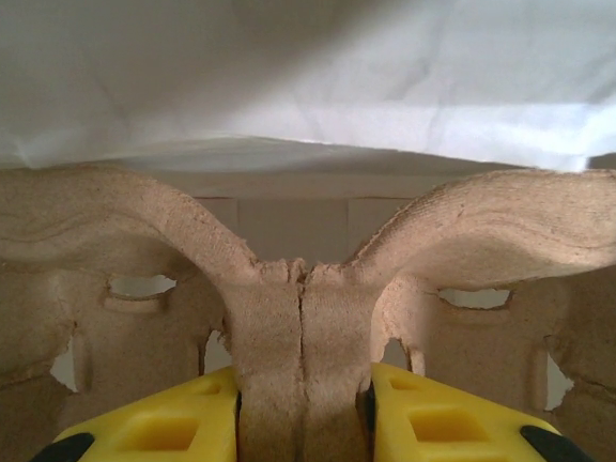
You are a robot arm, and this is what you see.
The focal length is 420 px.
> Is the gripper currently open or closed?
The gripper's two fingers are apart, with brown material between them, so it is not fully closed.
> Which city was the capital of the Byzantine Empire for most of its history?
Constantinople
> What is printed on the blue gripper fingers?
The gripper fingers are yellow with black parts rather than blue, and no printing is visible on them.
> Could you estimate how far the spot at pixel 307,383 is from the camera? Reply in plain English.
That's 2.8 in.
> Give the depth of the pulp carrier at 491,230 relative to the camera. Reply in plain English.
It's roughly 3.0 in from the lens.
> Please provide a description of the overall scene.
Two gripper fingers reach in from the bottom of the view, on either side of brown, fibrous molded material with several cut-out openings. A crease or seam runs down the middle of the material. Behind it is a pale surface, with a white, slightly wrinkled sheet across the top.
> Is the gap between the camera and the spot at pixel 211,128 smaller than 4 in?
Yes.
